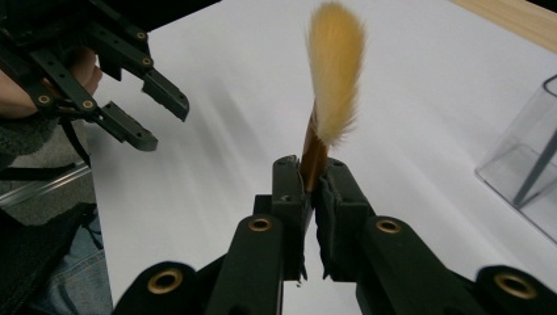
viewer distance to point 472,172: 24.9 cm
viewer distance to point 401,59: 33.9 cm
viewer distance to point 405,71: 32.8 cm
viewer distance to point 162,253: 25.8 cm
